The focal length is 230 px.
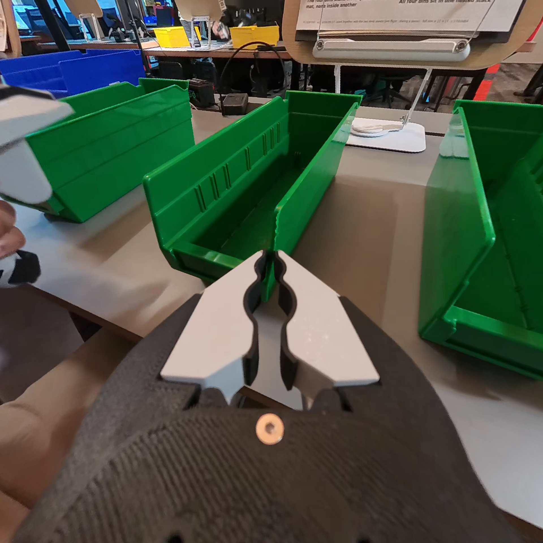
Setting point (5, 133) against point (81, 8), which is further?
point (81, 8)

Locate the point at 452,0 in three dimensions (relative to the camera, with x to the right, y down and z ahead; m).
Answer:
(0.234, -0.349, 0.294)

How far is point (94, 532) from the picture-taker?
37mm

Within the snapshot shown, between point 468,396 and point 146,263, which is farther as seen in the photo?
point 146,263

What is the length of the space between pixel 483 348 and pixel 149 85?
57.6 cm

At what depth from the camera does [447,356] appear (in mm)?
174

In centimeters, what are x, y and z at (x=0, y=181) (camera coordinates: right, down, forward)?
(-18.6, -6.2, 15.7)

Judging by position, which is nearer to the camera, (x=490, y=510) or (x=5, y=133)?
(x=490, y=510)

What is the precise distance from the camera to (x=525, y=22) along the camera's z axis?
283mm

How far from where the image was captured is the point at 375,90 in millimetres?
2988

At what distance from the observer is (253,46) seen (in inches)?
60.87

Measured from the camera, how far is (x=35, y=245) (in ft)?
0.880

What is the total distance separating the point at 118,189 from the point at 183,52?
1.989 m

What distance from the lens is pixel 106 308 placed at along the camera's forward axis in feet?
0.684

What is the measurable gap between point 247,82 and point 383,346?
88.72 inches

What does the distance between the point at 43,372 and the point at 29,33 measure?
4616 millimetres

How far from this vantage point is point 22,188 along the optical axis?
0.166 m

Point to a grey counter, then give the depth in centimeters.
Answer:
(367, 235), 26.9 centimeters
